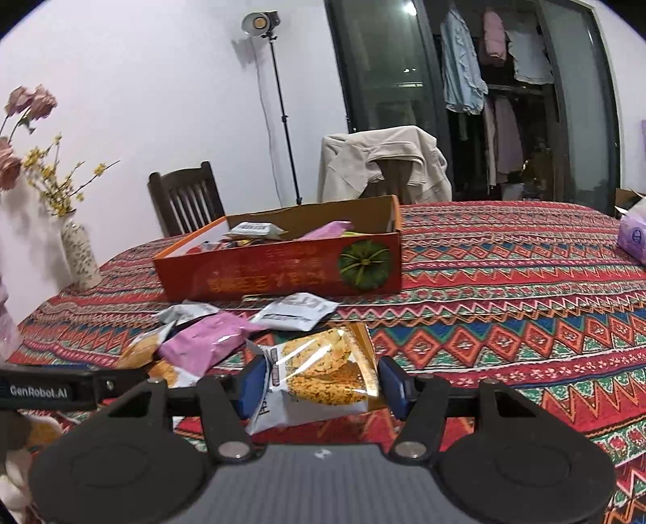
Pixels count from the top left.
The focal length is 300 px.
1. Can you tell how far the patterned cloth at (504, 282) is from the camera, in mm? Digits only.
302
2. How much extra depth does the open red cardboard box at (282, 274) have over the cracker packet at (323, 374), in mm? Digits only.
211
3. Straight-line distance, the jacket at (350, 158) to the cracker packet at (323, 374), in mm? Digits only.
1204
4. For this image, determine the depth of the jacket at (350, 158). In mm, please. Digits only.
1167
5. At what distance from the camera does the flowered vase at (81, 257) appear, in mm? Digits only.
519
